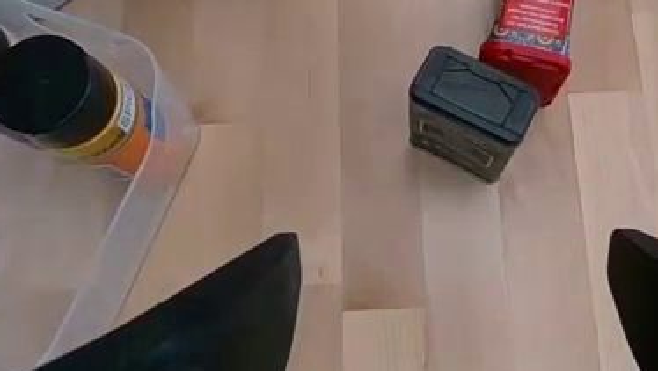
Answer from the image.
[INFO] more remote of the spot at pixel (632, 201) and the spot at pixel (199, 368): spot at pixel (632, 201)
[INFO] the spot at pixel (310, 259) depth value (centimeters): 34
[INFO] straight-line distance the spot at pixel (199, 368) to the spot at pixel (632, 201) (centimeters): 31
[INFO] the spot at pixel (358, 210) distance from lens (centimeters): 34
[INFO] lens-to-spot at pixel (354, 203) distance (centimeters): 34
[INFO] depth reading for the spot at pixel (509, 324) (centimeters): 31
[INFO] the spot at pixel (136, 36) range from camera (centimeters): 38
